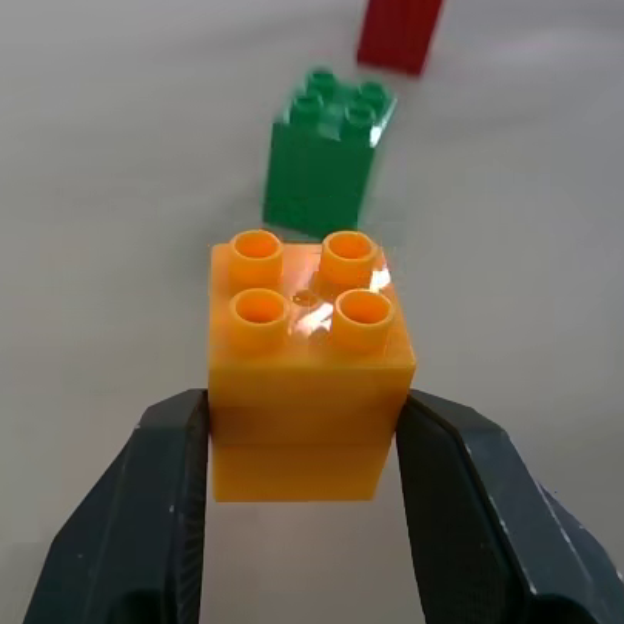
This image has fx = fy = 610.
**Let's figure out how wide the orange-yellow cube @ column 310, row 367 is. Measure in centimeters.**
3.1 cm wide.

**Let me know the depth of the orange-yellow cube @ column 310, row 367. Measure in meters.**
About 0.091 m.

